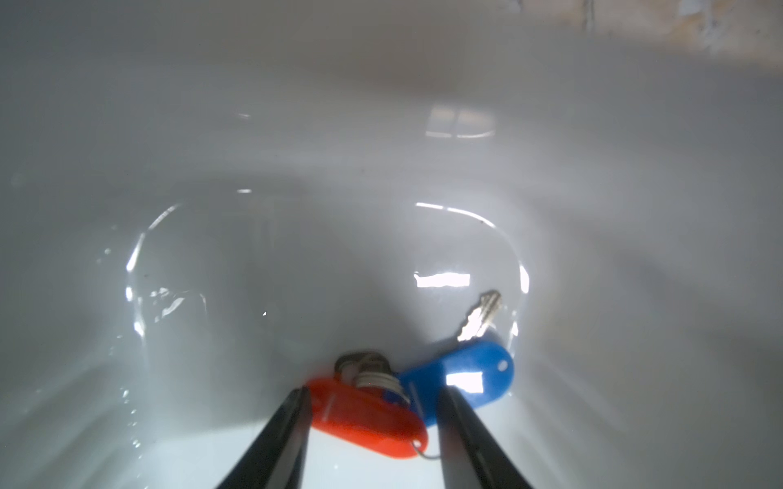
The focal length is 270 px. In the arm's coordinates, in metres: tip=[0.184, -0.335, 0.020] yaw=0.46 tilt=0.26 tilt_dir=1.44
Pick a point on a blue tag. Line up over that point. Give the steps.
Blue tag: pixel (477, 367)
Spot straight below the gripper: (383, 399)
Gap right in the picture ≈ 0.035 m
Gap up in the picture ≈ 0.007 m
Picture right, in the arm's axes = (cos(yaw), sin(yaw)) = (cos(0.46), sin(0.46)) = (0.896, 0.444)
Picture up, in the arm's axes = (-sin(yaw), cos(yaw)) = (-0.444, 0.896)
Move = gap right · picture right + gap up · picture up = 0.035 · (0.896, 0.444) + 0.007 · (-0.444, 0.896) = (0.028, 0.022) m
New position = tip + move = (0.184, -0.335) + (0.028, 0.022) = (0.212, -0.313) m
Distance to move = √(0.028² + 0.022²) = 0.036 m
Lined up before the move (within 0.02 m)? 0.036 ≥ 0.02, so no
